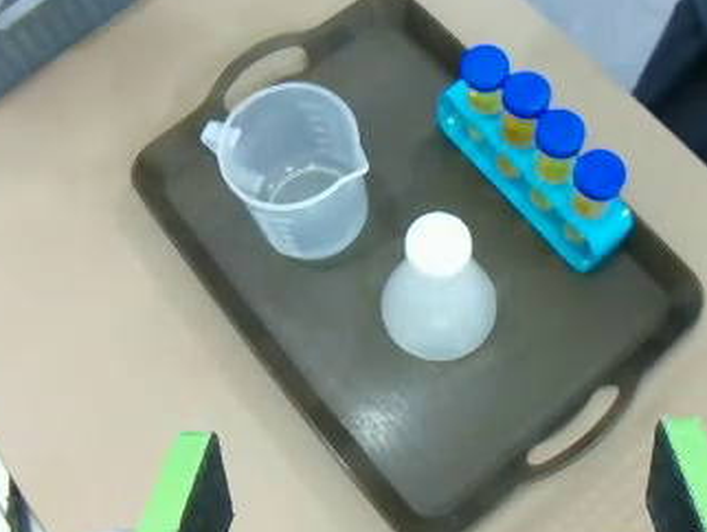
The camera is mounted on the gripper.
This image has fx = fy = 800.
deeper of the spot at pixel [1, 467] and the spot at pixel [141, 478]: spot at pixel [1, 467]
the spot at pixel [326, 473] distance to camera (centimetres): 56.8
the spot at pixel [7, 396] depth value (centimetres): 61.3
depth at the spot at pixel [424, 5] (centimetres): 69.6
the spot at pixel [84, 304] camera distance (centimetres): 63.3
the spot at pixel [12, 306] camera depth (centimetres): 63.9
